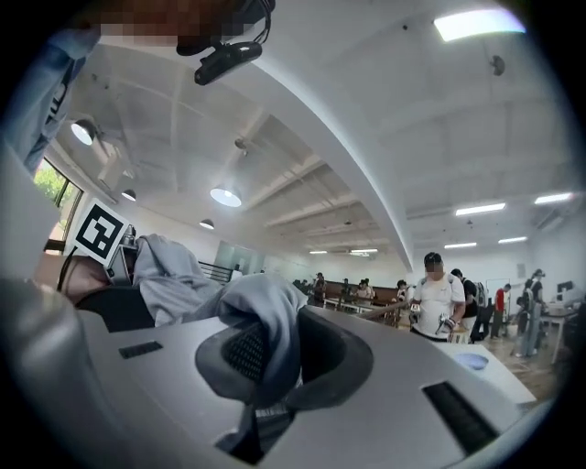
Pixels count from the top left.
Query: Which is the more distant of point (203, 168) and point (199, 233)?
[A] point (203, 168) [B] point (199, 233)
Result: B
Query: Which is nearest the camera out of point (265, 203) and point (247, 256)?
[A] point (247, 256) [B] point (265, 203)
Result: B
Query: What is the depth value of point (189, 244)?
[A] 33.3 feet [B] 16.0 feet
Result: B
Query: Does the camera see point (265, 176) from a shorter distance than point (273, 241)?
[A] Yes [B] No
Result: A
